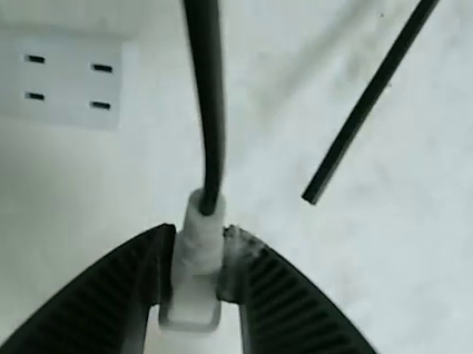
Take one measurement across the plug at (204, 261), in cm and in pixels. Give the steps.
Actual size ≈ 1.2 cm
Endpoints: (173, 258), (222, 263)
Apparent size = √((222 - 173)² + (263 - 258)²) = 49 px
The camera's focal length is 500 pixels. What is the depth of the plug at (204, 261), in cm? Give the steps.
Depth = focal length × actual size / apparent size = 500 × 1.2 / 49 = 12.2 cm
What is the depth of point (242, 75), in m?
0.181
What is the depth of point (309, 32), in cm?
17.5
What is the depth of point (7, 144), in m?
0.191
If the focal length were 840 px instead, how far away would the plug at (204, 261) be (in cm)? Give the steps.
Depth = focal length × actual size / apparent size = 840 × 1.2 / 49 = 20.6 cm
